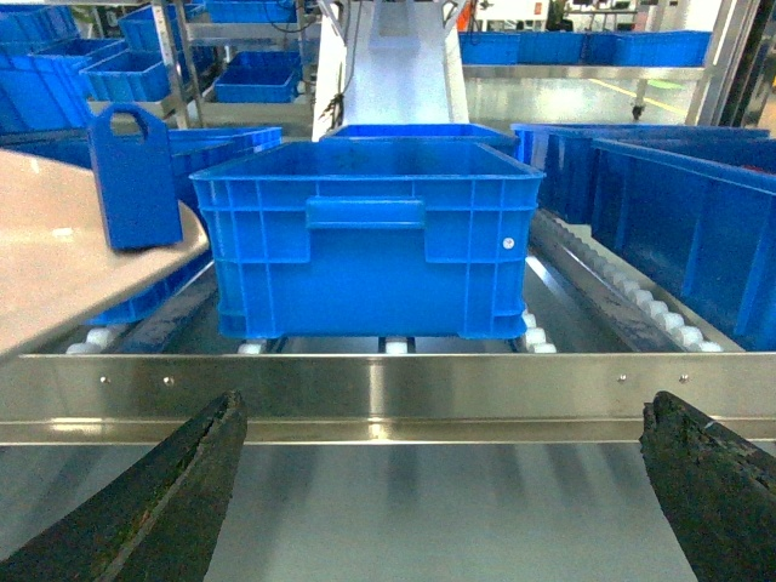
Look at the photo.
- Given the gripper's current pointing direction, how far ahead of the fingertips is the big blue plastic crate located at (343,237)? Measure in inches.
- That'd be 13.5 in.
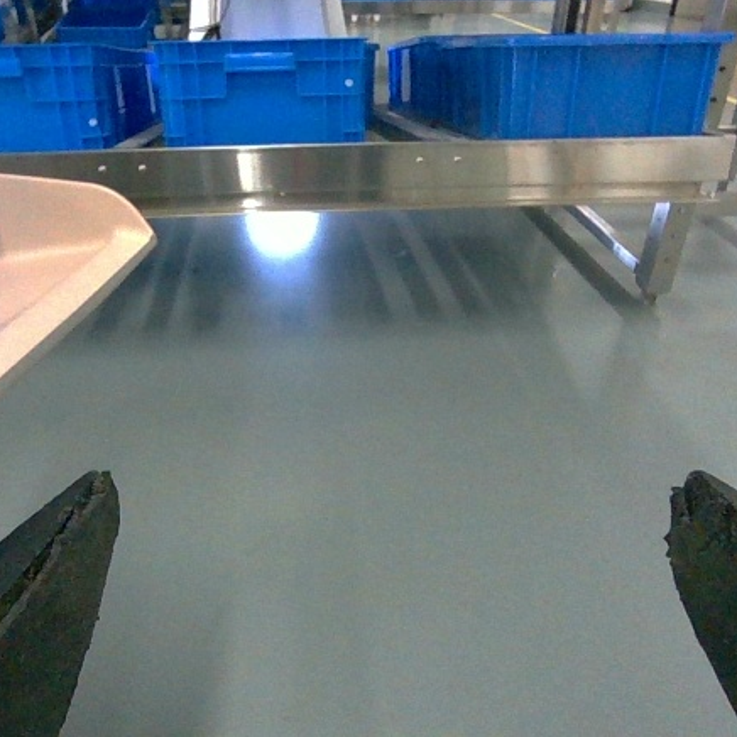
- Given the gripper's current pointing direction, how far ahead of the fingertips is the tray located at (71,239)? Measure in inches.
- That'd be 10.1 in.
